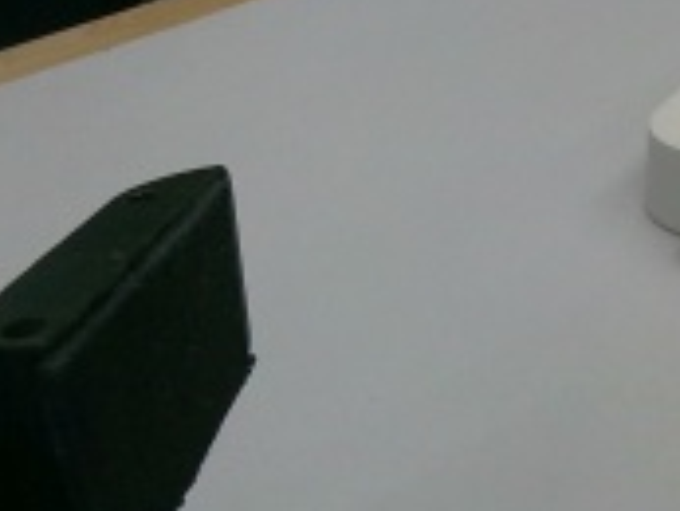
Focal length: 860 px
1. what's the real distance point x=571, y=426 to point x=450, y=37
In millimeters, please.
239 millimeters
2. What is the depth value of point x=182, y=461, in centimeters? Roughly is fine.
9 centimeters
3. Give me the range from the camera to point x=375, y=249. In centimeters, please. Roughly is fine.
29 centimeters
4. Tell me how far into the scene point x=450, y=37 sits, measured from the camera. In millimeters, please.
399 millimeters
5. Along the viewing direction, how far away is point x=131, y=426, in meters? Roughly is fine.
0.08 meters
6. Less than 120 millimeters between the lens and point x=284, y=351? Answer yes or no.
No
